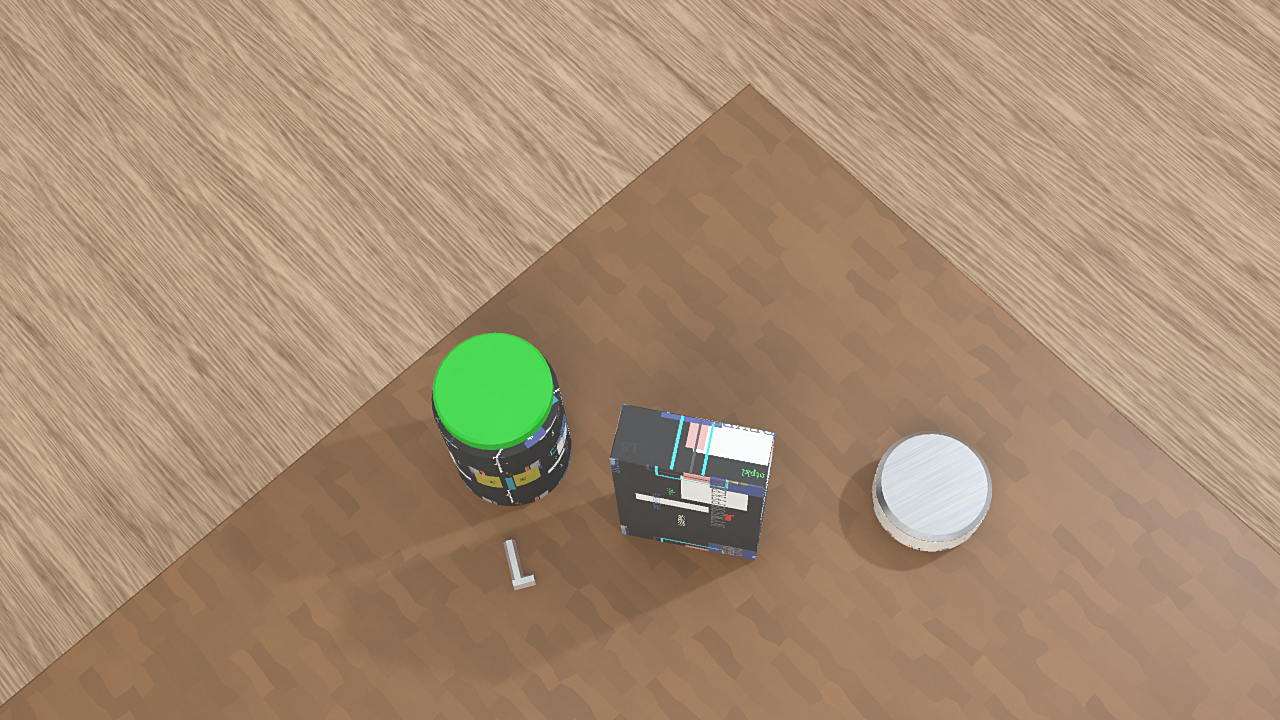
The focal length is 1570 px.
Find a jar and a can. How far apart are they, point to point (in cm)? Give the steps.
Jar: pixel (502, 418), depth ≈ 106.7 cm
Can: pixel (931, 491), depth ≈ 114.5 cm
Difference in the image plane ≈ 31.1 cm
Depth difference = 114.5 - 106.7 = 7.8 cm
Total distance = √(difference in the image plane² + depth difference²) = √(31.1² + 7.8²) = 32.1 cm
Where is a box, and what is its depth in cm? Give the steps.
Location: (691, 480)
Opposite edges: (611, 467), (766, 496)
Apparent size = √((766 - 611)² + (496 - 467)²) = 158 px
Physical size ≈ 10.3 cm
Distance = focal length × physical size / apparent size = 1570 × 10.3 / 158 = 102.3 cm
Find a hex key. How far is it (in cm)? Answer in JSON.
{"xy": [516, 567], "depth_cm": 116.2}
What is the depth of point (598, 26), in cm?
235.3
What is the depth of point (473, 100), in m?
2.312
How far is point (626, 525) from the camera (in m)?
1.152
